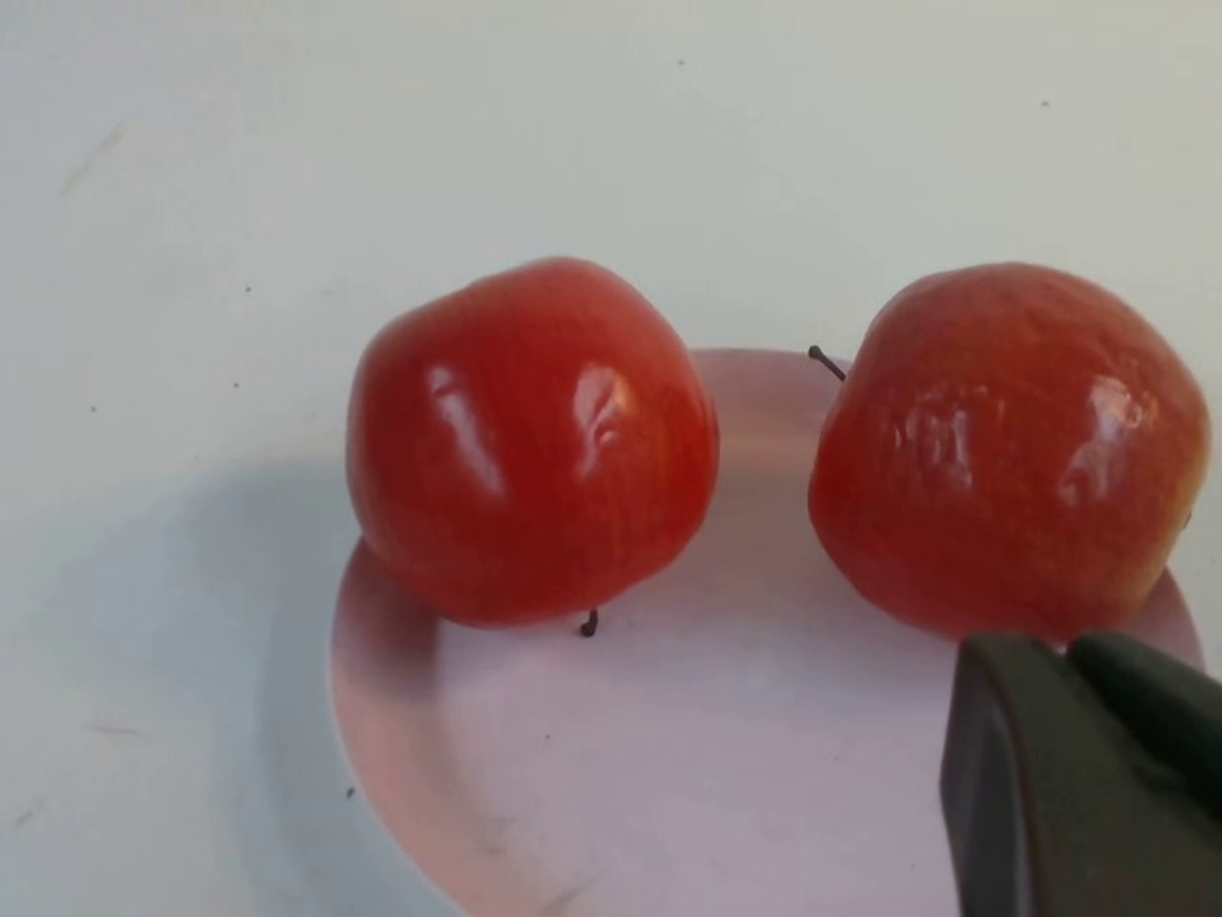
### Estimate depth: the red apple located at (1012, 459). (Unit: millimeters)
approximately 196 mm

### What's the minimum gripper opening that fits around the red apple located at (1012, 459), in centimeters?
approximately 6.3 cm

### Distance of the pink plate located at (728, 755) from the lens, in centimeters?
approximately 24.6 cm

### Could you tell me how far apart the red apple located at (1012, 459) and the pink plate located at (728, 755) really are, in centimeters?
approximately 9.1 cm

